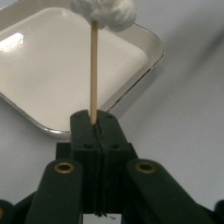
distance from camera to pixel (129,67) (inches) = 9.0
less depth (the white cotton wad located at (103,5) vs pixel (19,114)) = white cotton wad located at (103,5)
closer to camera (pixel (107,203) vs pixel (203,32)) = pixel (107,203)
depth reading for pixel (70,51) (inches) = 8.8
range to pixel (119,198) (inches) = 3.2
pixel (76,164) range from camera (inches) = 2.9
